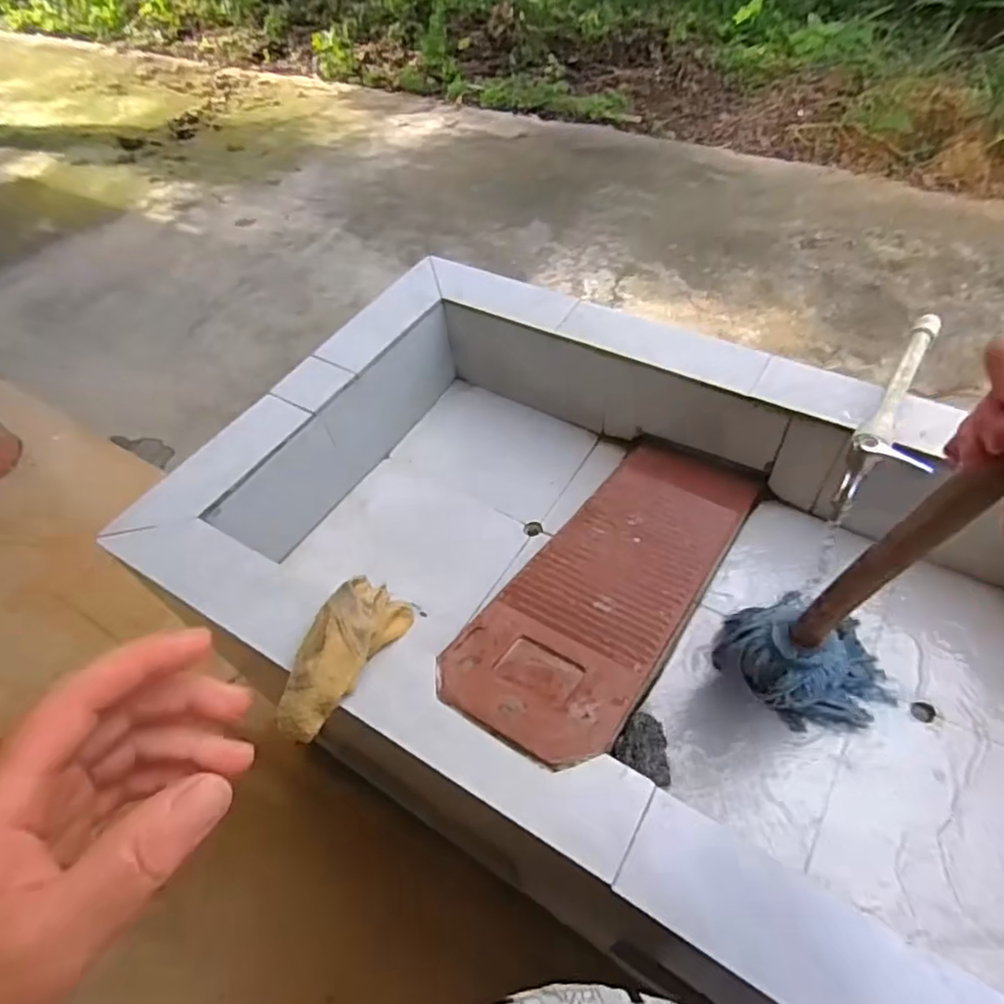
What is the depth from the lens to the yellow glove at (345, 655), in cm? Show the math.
Opposite edges: (388, 591), (276, 721)
Physical size parallel to the image plane ≈ 17.1 cm
Apparent size = sqrt((388 - 276)^2 + (721 - 591)^2) = 172 px
Focal length ≈ 620 px
Depth = focal length * physical size / apparent size = 620 * 17.1 / 172 = 61.6 cm
